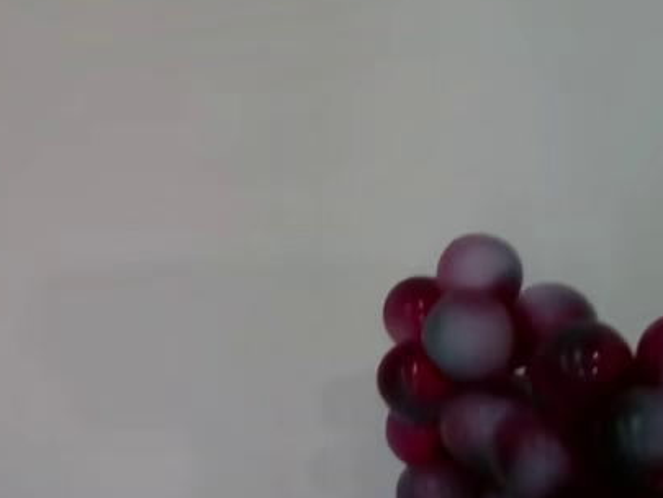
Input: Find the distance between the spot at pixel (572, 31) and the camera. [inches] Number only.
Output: 14.6
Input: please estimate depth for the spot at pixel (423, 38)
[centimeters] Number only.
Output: 38.7
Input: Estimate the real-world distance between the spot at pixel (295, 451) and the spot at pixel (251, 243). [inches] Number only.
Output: 3.3
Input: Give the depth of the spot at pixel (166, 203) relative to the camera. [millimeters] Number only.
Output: 357
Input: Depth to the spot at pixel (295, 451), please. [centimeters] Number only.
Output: 28.1
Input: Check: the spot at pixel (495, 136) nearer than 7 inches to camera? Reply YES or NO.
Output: NO
